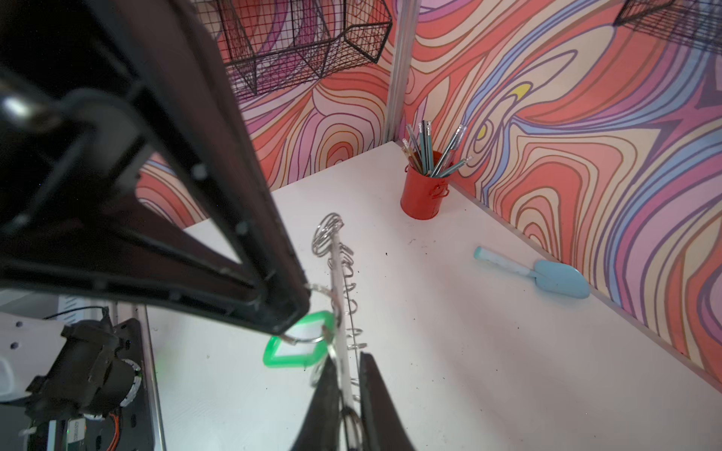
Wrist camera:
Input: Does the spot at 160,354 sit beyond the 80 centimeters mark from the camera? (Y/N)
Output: N
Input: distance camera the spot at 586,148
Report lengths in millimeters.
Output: That's 440 millimeters.
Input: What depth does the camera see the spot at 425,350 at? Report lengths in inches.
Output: 16.2 inches or so.
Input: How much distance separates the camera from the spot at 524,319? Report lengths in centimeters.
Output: Roughly 44.3 centimeters.
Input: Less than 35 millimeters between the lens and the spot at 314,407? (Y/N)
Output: N
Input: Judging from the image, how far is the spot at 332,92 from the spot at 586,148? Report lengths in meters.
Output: It comes to 0.527 meters.
